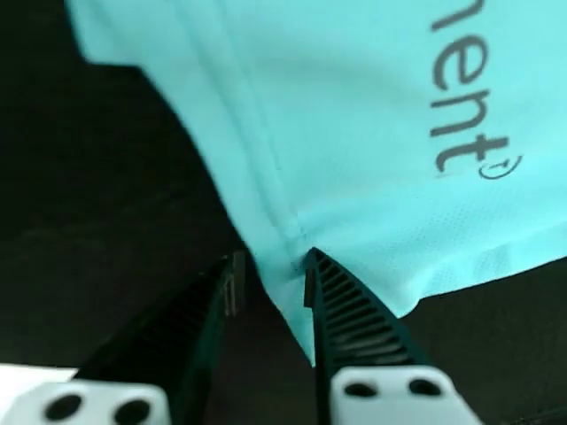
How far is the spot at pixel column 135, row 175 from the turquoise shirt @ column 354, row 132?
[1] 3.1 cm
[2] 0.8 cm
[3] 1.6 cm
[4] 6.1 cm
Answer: [4]
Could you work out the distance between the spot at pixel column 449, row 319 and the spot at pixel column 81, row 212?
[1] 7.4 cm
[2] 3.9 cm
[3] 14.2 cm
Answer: [3]
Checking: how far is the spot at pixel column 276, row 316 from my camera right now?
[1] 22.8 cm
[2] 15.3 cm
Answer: [2]
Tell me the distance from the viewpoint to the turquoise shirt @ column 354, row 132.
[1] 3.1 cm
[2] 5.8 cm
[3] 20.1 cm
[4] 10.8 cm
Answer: [4]
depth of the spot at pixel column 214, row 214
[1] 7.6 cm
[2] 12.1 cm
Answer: [2]
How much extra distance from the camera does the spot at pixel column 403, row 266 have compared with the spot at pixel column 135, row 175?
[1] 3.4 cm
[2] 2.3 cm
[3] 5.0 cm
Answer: [2]
